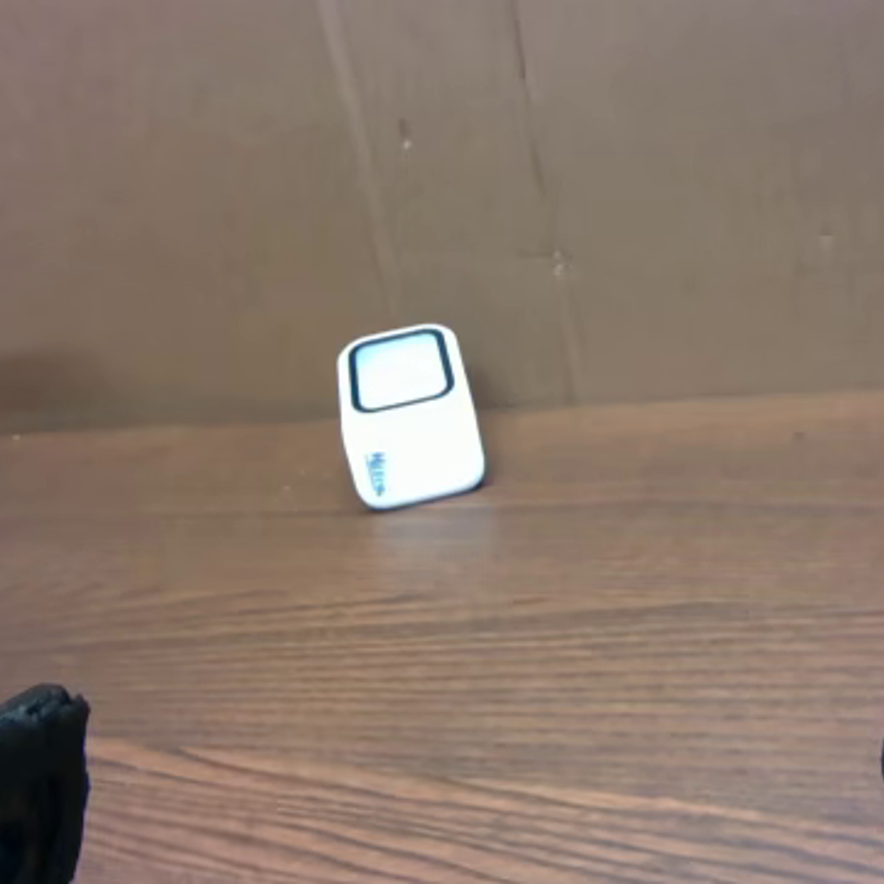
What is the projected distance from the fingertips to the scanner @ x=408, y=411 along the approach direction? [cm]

42.2

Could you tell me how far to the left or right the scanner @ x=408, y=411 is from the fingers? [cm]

left 6.8

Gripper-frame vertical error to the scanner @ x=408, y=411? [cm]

down 13.5

